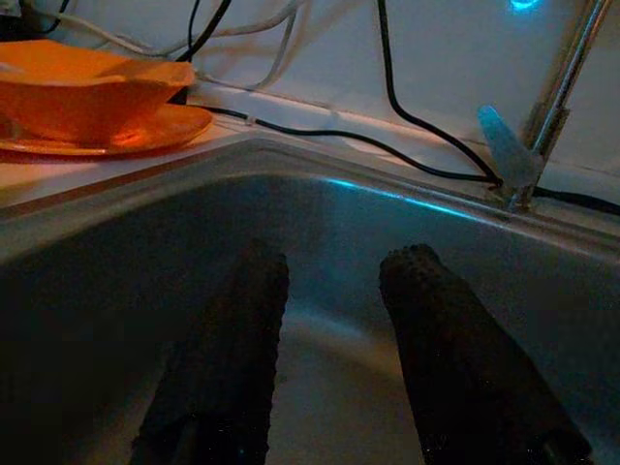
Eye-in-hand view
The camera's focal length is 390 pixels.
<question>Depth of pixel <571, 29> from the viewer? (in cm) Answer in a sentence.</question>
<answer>I'd estimate 33.2 centimeters.</answer>
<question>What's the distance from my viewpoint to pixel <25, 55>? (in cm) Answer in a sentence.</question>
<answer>The depth is 37.1 centimeters.</answer>
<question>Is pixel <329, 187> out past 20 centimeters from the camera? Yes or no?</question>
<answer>Yes.</answer>
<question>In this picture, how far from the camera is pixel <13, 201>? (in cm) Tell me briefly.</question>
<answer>22.9 centimeters from the camera.</answer>
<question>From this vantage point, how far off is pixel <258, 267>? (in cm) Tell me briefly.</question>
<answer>Depth: 8.6 centimeters.</answer>
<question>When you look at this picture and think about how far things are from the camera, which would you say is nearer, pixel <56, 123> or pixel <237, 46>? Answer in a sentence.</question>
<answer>That's pixel <56, 123>.</answer>
